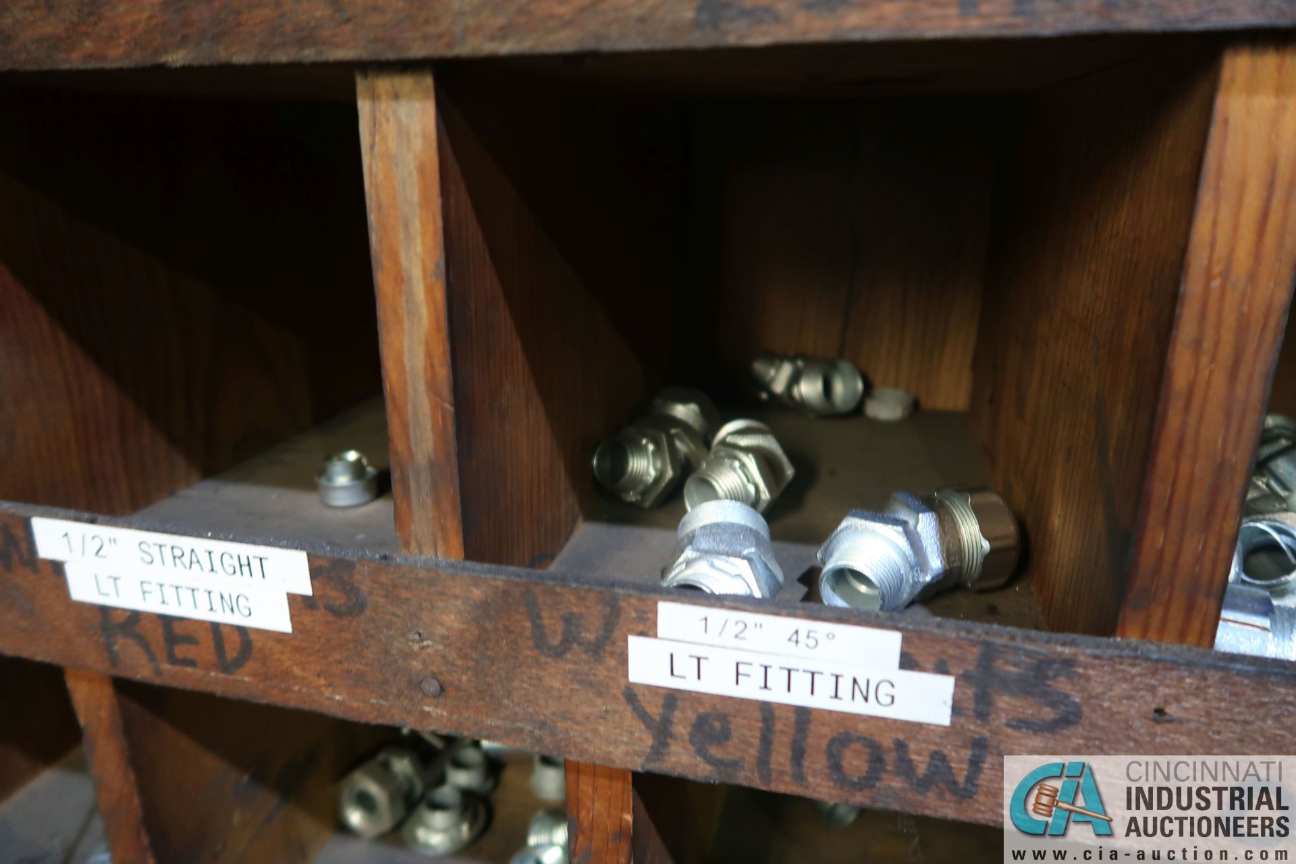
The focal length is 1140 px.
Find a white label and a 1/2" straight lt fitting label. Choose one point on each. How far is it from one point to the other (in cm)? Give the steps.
White label: at (791, 680), depth ≈ 24.2 cm
1/2" straight lt fitting label: at (174, 574), depth ≈ 27.5 cm
Difference across the image ≈ 14.6 cm
Depth difference = 27.5 - 24.2 = 3.3 cm
Total distance = √(difference across the image² + depth difference²) = √(14.6² + 3.3²) = 15.0 cm
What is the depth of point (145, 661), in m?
0.29
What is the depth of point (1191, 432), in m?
0.22
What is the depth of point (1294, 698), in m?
0.22
